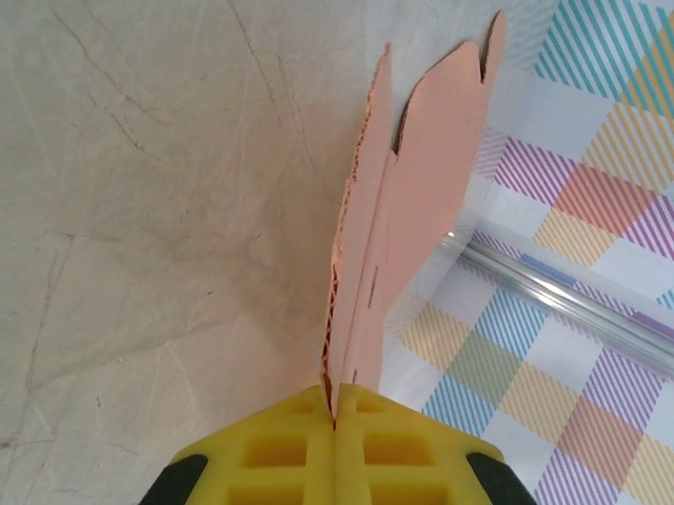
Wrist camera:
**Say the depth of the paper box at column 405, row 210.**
10.5 inches.

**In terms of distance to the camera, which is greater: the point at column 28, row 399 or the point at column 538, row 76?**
The point at column 538, row 76.

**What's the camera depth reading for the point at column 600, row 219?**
20.3 inches.

